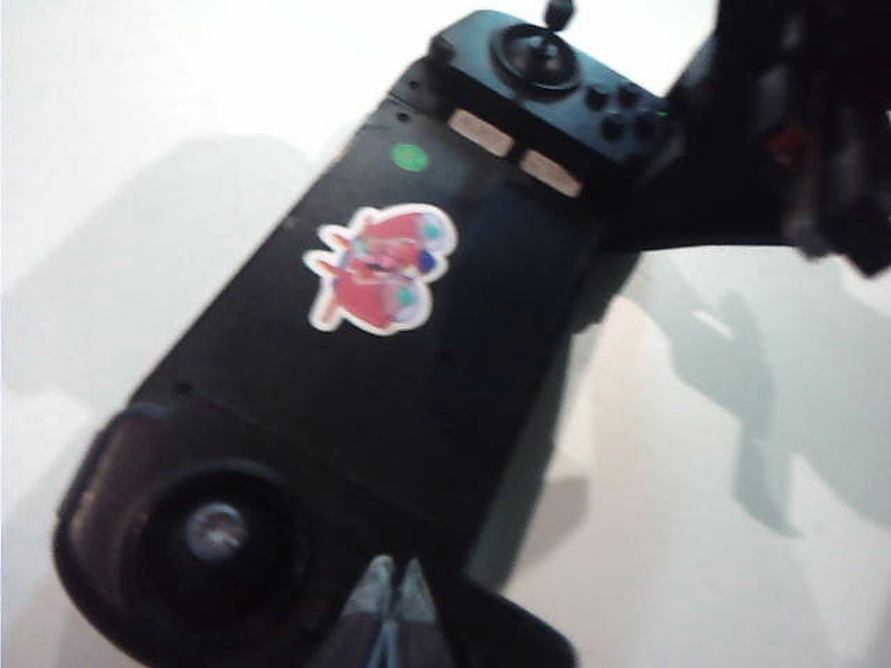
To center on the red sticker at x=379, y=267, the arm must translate left.
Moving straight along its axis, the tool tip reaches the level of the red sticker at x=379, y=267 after 9 centimeters.
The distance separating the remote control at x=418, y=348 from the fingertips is 7 centimeters.
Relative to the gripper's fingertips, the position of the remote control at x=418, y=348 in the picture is higher.
